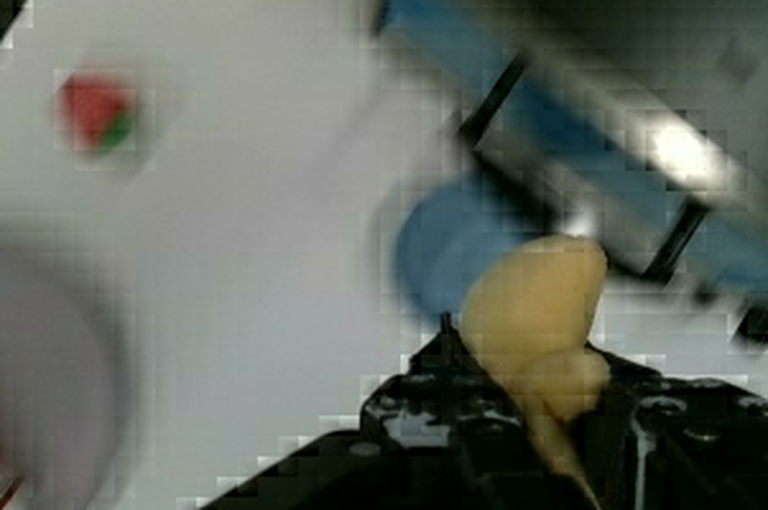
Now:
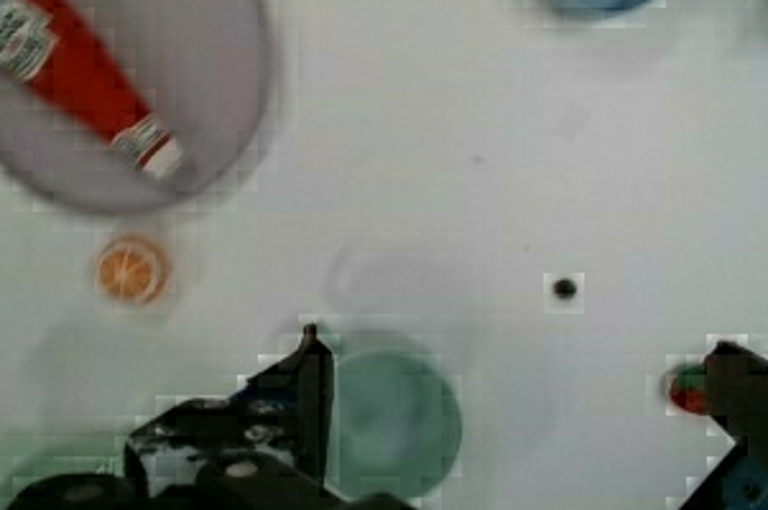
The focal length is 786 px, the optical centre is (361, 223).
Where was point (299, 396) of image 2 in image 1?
on the gripper
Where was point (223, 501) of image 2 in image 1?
on the gripper
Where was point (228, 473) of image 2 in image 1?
on the gripper
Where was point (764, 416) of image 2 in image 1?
on the gripper
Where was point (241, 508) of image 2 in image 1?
on the gripper
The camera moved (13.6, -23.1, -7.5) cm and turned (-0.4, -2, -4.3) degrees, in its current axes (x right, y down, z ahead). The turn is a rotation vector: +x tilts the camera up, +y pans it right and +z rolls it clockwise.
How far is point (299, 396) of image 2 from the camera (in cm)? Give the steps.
In image 1: it moves with the camera, so can't triangulate
Depth by eye ≈ 12.5 cm
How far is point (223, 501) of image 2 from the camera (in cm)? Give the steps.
In image 1: it moves with the camera, so can't triangulate
Depth by eye ≈ 9.5 cm
